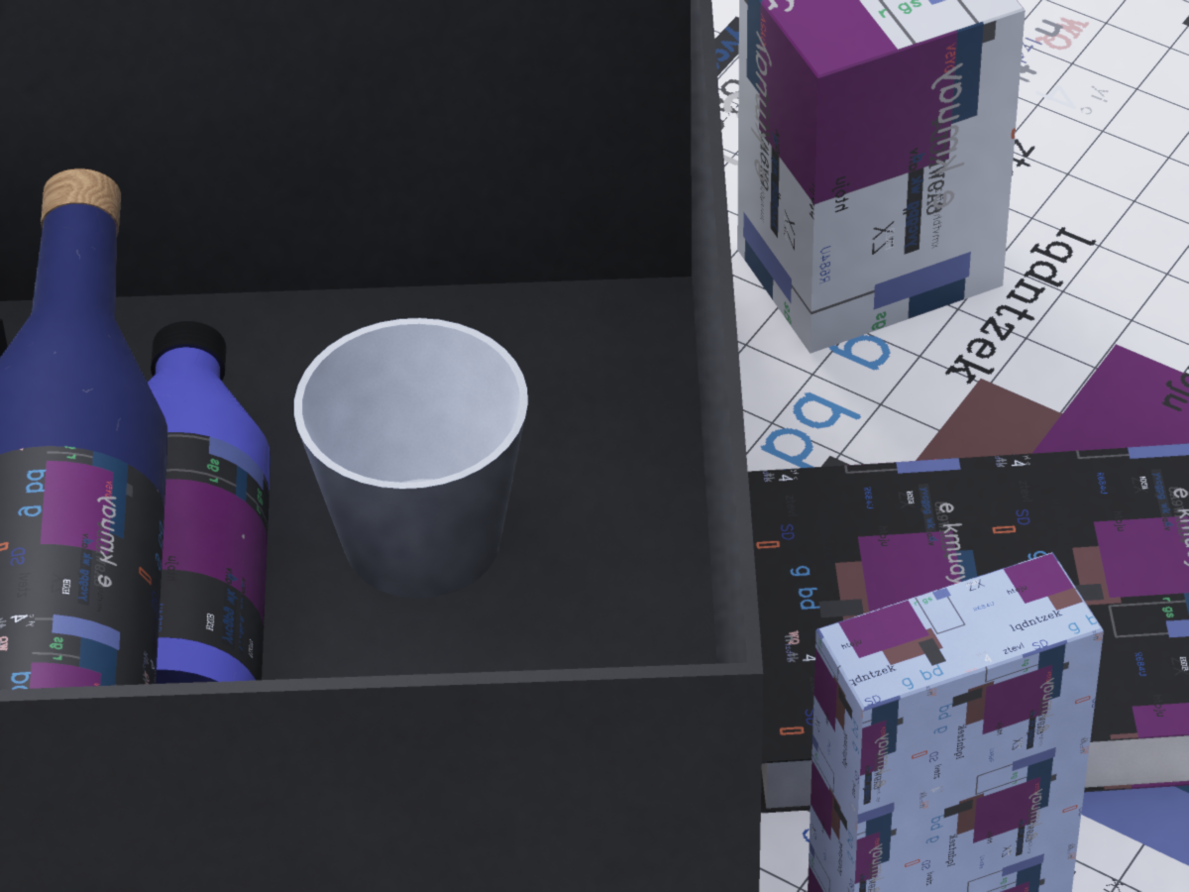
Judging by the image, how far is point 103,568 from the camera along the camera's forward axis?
1.316 metres

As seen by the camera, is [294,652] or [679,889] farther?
[294,652]

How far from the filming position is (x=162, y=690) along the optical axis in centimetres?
116.5

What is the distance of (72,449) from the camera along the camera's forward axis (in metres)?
1.340

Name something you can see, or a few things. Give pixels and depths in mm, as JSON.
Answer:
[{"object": "bottle", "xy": [78, 465], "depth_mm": 1336}, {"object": "box", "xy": [875, 156], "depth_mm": 1496}]

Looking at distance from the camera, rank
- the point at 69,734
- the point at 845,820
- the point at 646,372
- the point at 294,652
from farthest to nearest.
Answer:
the point at 646,372, the point at 294,652, the point at 845,820, the point at 69,734

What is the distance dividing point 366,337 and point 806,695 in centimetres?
22.5

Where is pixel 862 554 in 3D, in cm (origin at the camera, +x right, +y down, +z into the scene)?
(10.3, 4.2, 144.6)

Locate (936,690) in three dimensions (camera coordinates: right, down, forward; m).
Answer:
(0.111, 0.079, 1.214)

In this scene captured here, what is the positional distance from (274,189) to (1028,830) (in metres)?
0.449

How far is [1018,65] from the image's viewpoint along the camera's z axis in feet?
4.906

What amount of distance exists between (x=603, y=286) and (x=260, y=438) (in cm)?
19.2

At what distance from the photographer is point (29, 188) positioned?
154.4 cm

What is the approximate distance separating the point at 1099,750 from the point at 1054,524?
4.14 inches

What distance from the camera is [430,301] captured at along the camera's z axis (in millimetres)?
1585

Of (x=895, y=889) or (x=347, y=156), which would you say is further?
(x=347, y=156)

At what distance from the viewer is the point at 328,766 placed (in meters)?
1.192

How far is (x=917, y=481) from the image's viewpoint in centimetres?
147.2
